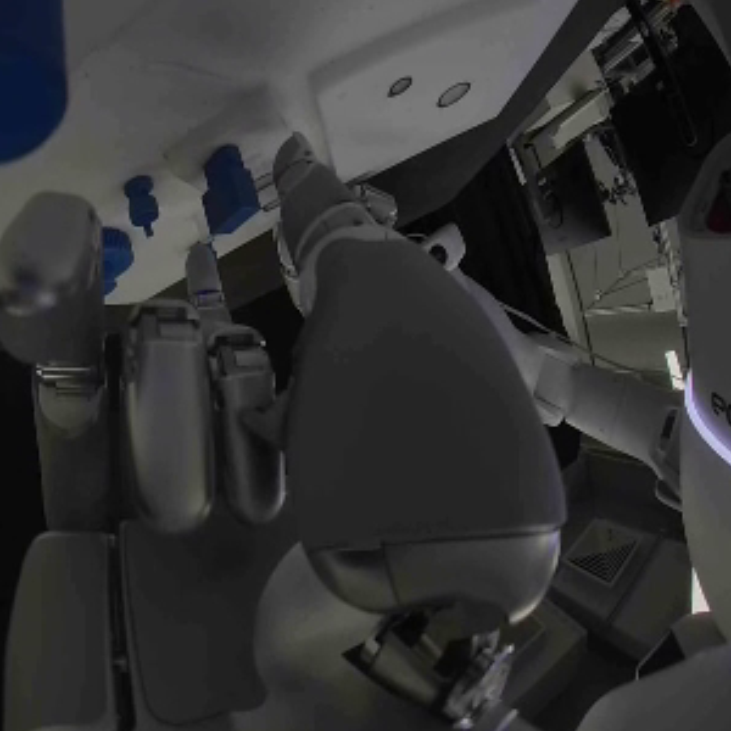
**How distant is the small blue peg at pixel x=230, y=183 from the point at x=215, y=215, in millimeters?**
13 millimeters

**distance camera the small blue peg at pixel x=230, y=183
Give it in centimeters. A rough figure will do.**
11 centimeters

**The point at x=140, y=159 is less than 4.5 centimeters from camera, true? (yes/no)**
no

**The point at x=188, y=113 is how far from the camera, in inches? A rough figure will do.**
4 inches

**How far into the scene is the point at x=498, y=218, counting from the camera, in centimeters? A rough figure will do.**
134 centimeters

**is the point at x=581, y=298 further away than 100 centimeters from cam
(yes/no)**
yes

